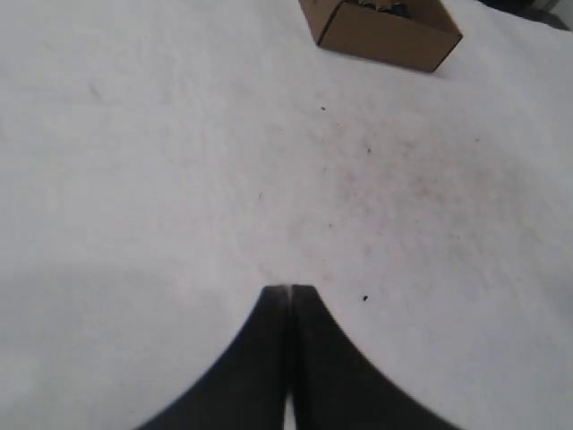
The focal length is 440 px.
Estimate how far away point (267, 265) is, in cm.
26.9
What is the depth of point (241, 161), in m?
0.310
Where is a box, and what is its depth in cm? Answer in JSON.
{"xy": [385, 34], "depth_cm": 43.3}
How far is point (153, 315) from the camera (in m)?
0.225
